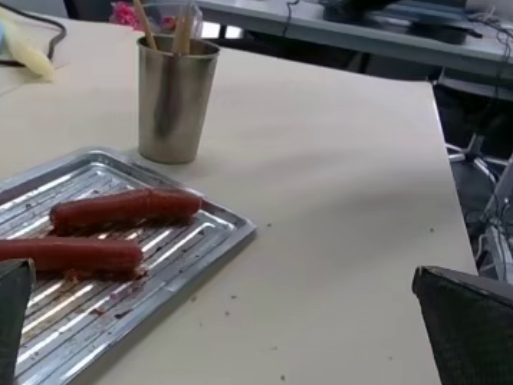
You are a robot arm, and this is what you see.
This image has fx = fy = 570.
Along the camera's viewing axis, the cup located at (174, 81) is 41 cm out.
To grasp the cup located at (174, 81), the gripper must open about 5 cm.
